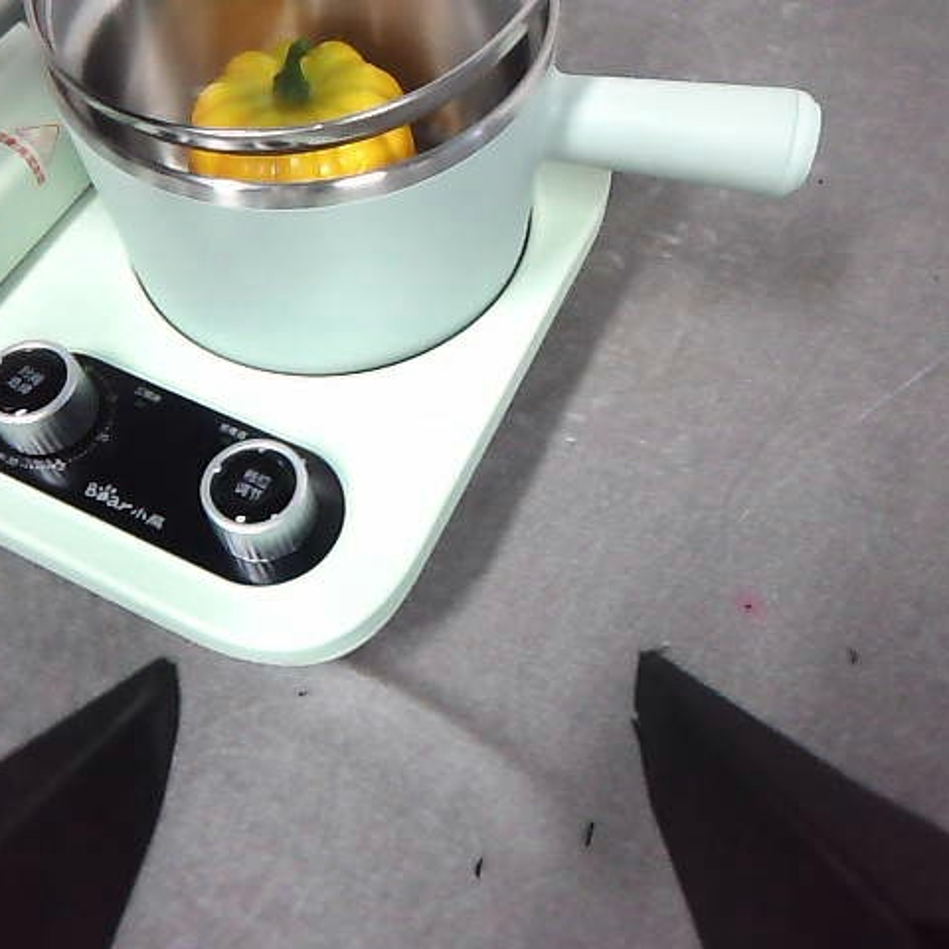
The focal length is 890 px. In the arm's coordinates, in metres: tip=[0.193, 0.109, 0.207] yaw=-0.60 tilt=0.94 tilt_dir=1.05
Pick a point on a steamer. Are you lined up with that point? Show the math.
Steamer: at (331, 259)
Going straight down, the gripper lands at: (459, 888)
Error right in the picture ≈ -0.029 m
Error up in the picture ≈ 0.150 m
Picture right, in the arm's axes = (cos(yaw), sin(yaw)) = (cos(-0.60), sin(-0.60)) = (0.825, -0.565)
Picture up, in the arm's axes = (-sin(yaw), cos(yaw)) = (0.565, 0.825)
Move = error right × picture right + error up × picture up = -0.029 × (0.825, -0.565) + 0.150 × (0.565, 0.825) = (0.061, 0.140) m
Target = tip + move = (0.193, 0.109) + (0.061, 0.140) = (0.254, 0.249) m
Distance to move = √(0.061² + 0.140²) = 0.153 m
Lined up (within 0.02 m)? 0.153 ≥ 0.02, so no
